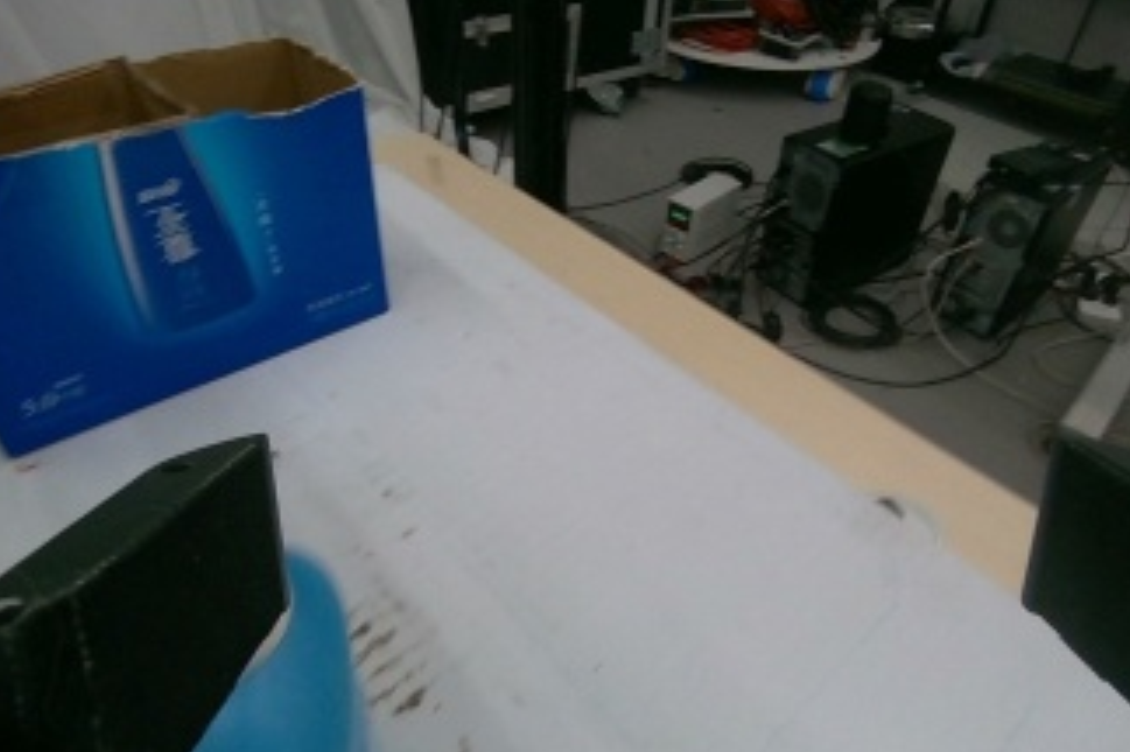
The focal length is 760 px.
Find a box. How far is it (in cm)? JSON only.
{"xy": [138, 250], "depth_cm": 41.0}
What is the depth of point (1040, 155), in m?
1.638
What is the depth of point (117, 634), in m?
0.064
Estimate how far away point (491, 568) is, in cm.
39.1
